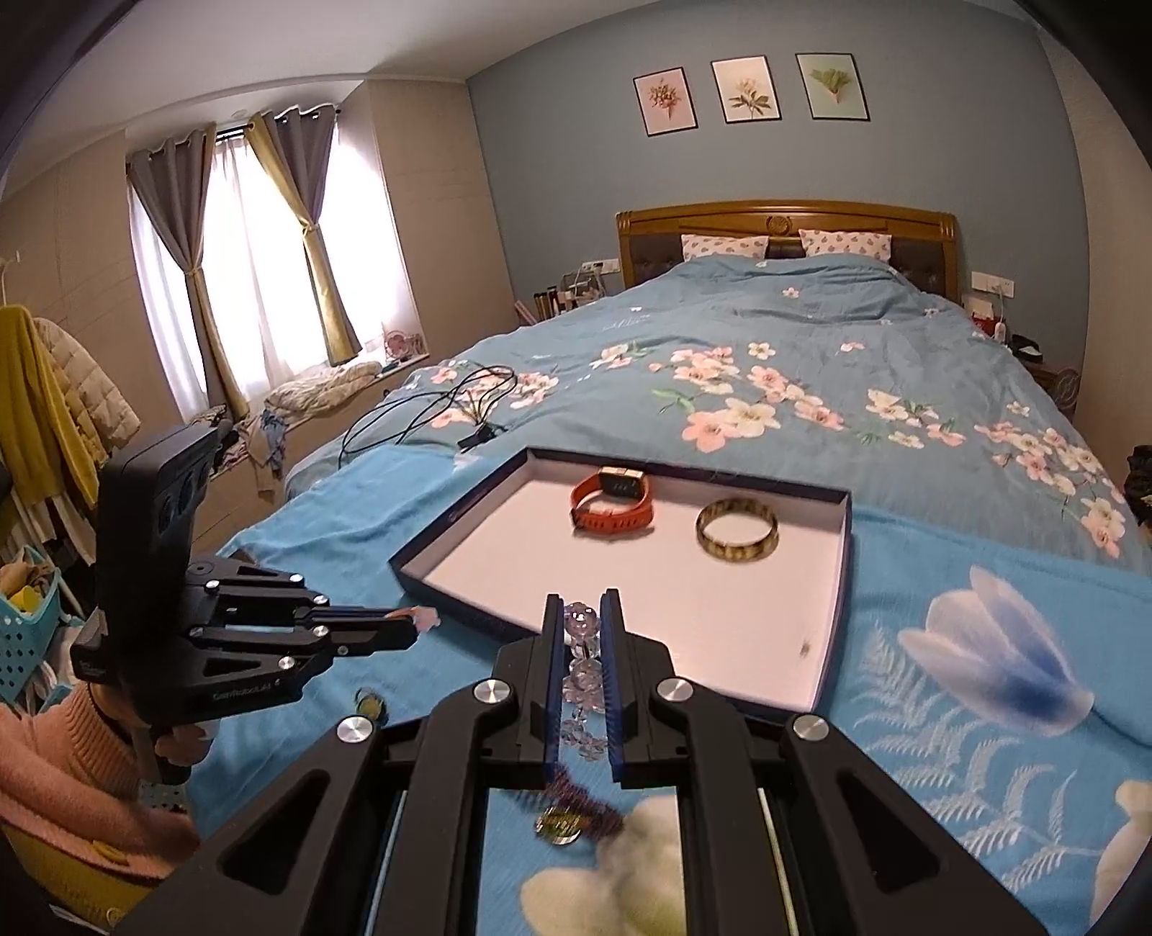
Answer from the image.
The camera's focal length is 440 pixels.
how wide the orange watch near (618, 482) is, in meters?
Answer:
roughly 0.067 meters
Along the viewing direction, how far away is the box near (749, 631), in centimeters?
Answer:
roughly 24.1 centimeters
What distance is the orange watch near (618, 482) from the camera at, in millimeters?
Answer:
roughly 374 millimeters
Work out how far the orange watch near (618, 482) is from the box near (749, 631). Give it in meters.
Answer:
roughly 0.176 meters
